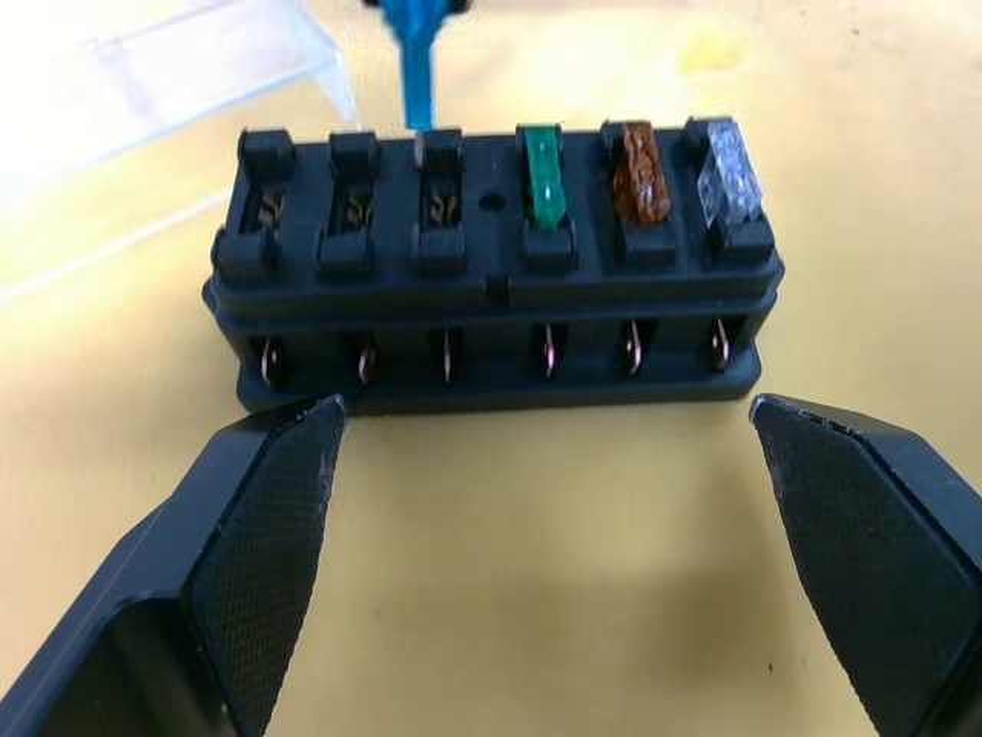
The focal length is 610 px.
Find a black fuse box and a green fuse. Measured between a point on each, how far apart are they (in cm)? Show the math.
Black fuse box: at (390, 275), depth ≈ 9.7 cm
Green fuse: at (540, 138), depth ≈ 10.3 cm
Difference in the image plane ≈ 3.5 cm
Depth difference = 10.3 - 9.7 = 0.6 cm
Total distance = √(difference in the image plane² + depth difference²) = √(3.5² + 0.6²) = 3.6 cm
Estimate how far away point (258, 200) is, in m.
0.107
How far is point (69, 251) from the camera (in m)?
0.138
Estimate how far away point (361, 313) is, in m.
0.101
